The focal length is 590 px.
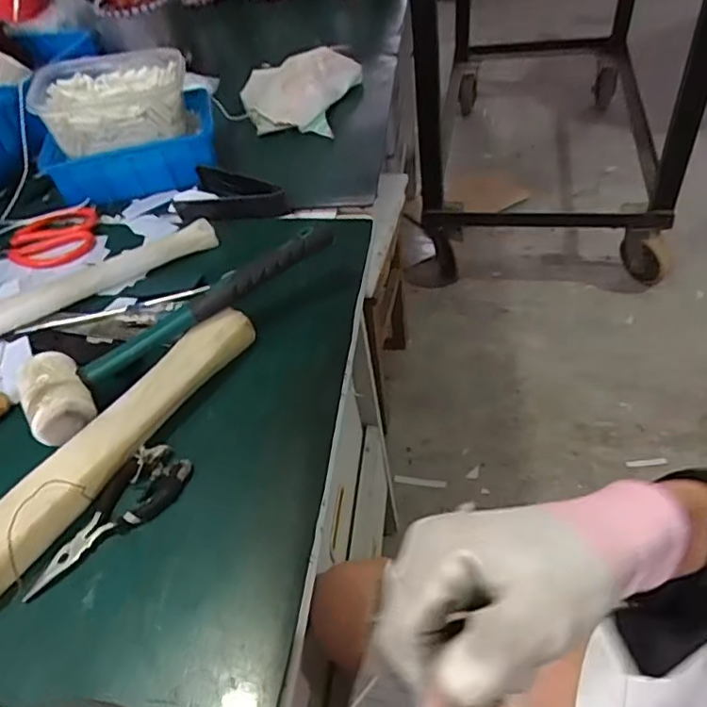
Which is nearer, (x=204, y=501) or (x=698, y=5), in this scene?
(x=204, y=501)

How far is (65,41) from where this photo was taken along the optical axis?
2.742 feet

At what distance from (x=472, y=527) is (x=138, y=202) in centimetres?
57.7

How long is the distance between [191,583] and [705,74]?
1629 millimetres

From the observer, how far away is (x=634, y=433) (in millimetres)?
1286

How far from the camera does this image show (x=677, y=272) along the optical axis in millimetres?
1572

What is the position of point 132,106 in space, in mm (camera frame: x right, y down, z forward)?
(-234, -261, 624)

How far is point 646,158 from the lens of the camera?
1769mm

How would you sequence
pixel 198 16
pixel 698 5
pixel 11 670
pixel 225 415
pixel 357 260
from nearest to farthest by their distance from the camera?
pixel 11 670 → pixel 225 415 → pixel 357 260 → pixel 198 16 → pixel 698 5

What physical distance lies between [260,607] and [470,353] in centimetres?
118.9

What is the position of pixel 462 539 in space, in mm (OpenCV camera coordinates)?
(41, 71, 224)

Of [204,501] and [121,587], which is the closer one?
[121,587]

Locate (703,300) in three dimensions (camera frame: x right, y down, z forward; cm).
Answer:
(91.8, -14.0, 154.2)

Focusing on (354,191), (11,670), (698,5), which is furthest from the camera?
(698,5)

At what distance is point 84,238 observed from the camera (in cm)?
63.2

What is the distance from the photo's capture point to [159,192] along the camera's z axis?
0.669 metres

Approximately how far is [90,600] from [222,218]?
15.41 inches

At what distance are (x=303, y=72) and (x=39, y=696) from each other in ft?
2.226

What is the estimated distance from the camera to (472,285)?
5.173 feet

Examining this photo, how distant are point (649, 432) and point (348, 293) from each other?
99.7 centimetres

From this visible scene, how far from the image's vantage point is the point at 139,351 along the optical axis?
1.564 feet

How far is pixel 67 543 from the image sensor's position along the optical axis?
0.400 meters

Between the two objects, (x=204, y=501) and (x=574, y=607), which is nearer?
(x=574, y=607)
